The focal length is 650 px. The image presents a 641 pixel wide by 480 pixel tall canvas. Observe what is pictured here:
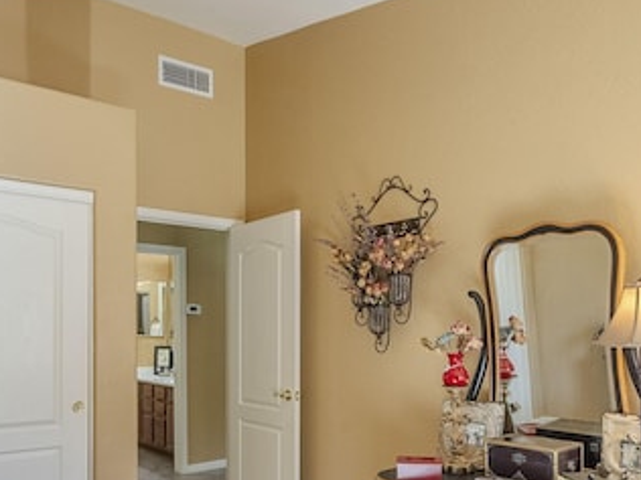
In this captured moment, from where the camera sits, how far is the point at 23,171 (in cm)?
331

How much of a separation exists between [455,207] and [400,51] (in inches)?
38.1

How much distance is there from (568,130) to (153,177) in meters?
2.46

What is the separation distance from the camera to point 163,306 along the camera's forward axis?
7358 millimetres

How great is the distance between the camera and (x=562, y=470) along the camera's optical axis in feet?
8.07

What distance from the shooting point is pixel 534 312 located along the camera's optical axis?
9.59ft

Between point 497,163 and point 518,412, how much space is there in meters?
1.19

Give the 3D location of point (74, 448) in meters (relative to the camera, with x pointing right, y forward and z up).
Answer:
(-1.34, 3.34, -1.13)

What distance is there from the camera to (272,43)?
453 centimetres

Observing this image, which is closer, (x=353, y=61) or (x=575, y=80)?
(x=575, y=80)

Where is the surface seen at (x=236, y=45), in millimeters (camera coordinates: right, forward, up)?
(-596, 4668, 1332)

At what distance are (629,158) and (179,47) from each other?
2.84 metres

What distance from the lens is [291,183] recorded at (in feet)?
14.1

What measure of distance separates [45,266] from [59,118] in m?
0.80

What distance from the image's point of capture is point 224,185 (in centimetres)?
455

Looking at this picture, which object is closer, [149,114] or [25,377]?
[25,377]

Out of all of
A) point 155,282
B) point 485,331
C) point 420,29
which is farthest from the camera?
point 155,282

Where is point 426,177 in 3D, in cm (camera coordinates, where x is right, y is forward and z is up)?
(56, 355, 32)

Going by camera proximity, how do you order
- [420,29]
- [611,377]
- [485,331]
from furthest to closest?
[420,29] → [485,331] → [611,377]

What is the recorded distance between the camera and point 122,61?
13.4 ft

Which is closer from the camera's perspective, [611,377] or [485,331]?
[611,377]

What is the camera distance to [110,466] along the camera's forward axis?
3.46 m

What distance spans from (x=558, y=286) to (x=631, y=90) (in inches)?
33.2
